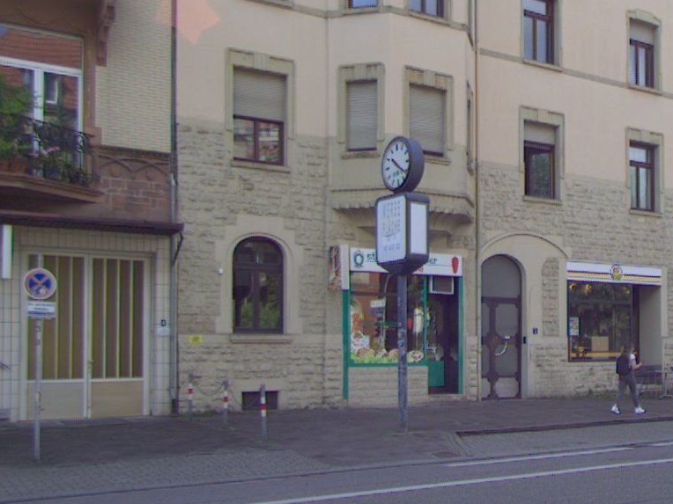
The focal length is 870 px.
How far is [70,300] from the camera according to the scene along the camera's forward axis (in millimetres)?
17797

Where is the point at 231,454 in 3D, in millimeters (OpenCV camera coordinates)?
(-1467, 2794, 12672)

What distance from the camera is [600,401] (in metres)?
19.6

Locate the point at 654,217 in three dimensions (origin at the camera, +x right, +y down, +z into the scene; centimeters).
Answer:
(922, -101, 2430)

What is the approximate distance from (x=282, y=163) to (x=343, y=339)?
3.93 meters

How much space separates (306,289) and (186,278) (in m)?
2.61

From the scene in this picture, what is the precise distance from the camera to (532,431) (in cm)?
1558

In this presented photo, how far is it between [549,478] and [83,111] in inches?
475

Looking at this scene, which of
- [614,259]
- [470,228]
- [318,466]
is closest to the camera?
[318,466]

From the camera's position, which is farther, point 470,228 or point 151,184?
point 470,228

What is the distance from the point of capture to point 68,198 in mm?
17648

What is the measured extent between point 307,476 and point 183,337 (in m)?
7.85

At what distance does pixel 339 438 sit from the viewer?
14059 mm

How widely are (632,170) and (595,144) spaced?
1.74 meters

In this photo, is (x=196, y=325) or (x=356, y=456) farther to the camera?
(x=196, y=325)

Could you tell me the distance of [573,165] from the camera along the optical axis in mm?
23119

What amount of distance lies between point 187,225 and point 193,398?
3379 mm

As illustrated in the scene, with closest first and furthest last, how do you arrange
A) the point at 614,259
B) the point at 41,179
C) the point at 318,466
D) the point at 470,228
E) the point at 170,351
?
the point at 318,466 → the point at 41,179 → the point at 170,351 → the point at 470,228 → the point at 614,259

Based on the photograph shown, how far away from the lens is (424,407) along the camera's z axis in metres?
18.1

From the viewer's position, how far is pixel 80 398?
17.6m

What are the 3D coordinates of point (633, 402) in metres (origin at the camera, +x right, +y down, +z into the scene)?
(6.74, 3.27, 18.82)

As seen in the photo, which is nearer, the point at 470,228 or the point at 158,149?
the point at 158,149

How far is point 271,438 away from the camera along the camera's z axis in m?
13.9
